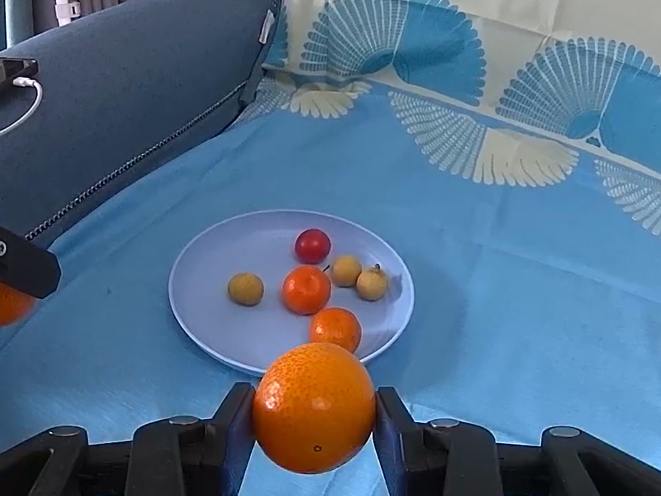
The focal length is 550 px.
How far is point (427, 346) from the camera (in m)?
0.412
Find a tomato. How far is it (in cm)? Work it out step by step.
Pixel: (307, 286)
Endpoints: (306, 265), (306, 315)
Apparent span = 315 − 265 = 50 px
True span ≈ 3.8 cm
Depth = focal length × true span / apparent span = 550 × 3.8 / 50 = 41.8 cm
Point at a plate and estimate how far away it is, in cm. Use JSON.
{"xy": [239, 336], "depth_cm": 40.6}
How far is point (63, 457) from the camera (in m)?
0.081
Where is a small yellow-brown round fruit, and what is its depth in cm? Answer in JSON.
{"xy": [247, 290], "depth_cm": 42.4}
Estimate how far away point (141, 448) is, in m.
0.086
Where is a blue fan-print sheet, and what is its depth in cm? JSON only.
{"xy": [577, 286], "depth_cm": 46.9}
